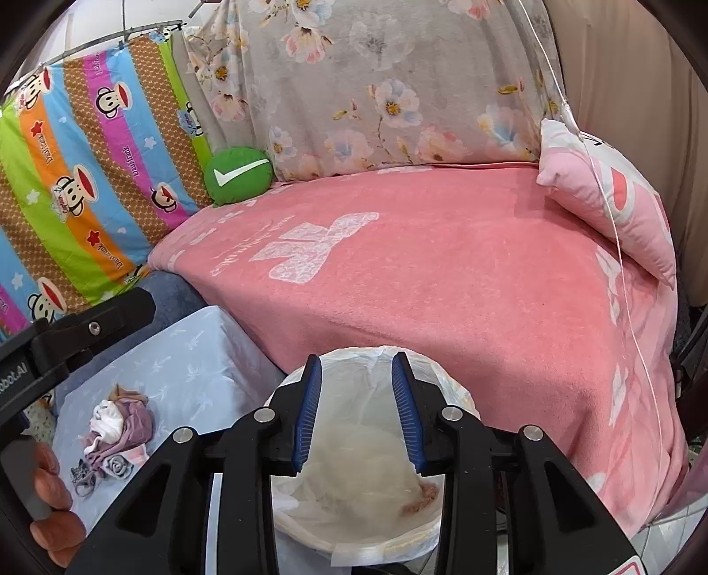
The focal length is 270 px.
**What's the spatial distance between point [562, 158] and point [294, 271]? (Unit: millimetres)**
539 millimetres

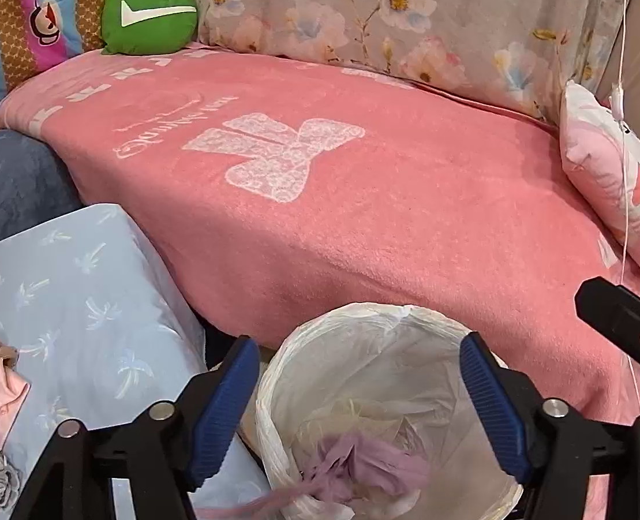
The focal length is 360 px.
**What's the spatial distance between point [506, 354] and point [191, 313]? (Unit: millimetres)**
452 millimetres

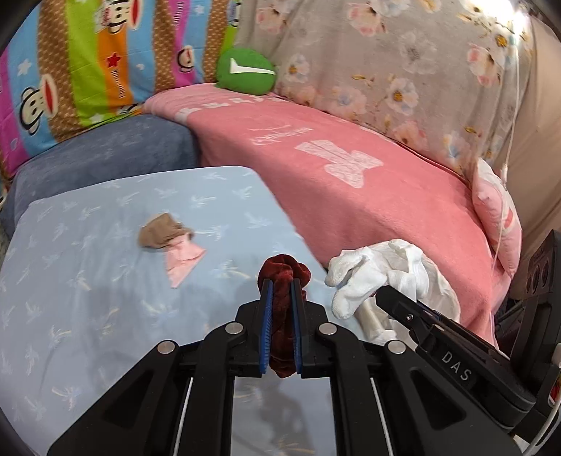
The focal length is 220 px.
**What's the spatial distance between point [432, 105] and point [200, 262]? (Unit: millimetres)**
1051 millimetres

